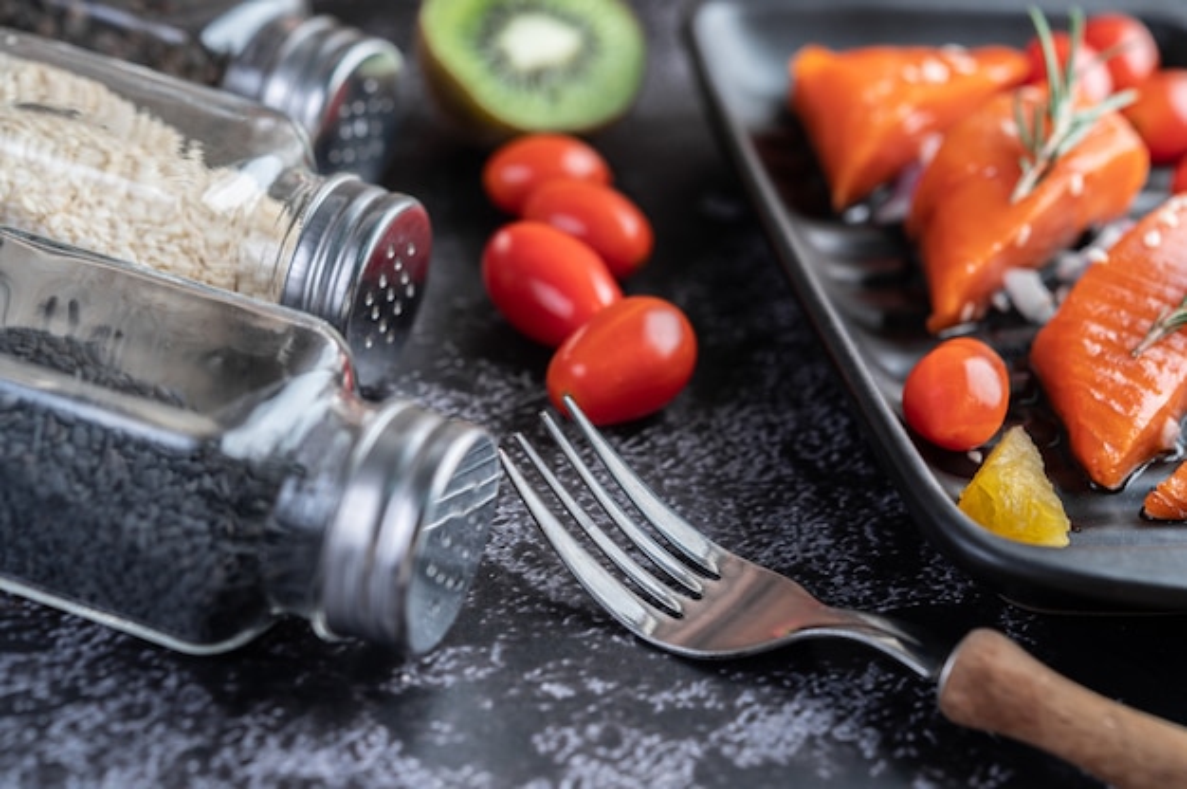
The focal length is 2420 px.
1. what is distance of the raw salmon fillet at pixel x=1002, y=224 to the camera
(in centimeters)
I'd say 50.5cm.
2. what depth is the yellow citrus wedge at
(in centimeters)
About 43.0cm.
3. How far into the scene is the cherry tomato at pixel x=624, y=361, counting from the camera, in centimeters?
Maybe 47.5cm.
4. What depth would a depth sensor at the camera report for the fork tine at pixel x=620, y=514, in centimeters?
43.7cm, roughly.
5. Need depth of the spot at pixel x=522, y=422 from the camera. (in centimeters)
It's roughly 48.3cm from the lens.
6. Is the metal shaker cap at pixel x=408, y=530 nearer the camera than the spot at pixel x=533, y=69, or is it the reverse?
The closer one is the metal shaker cap at pixel x=408, y=530.
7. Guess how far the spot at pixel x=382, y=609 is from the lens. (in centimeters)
That's 39.3cm.
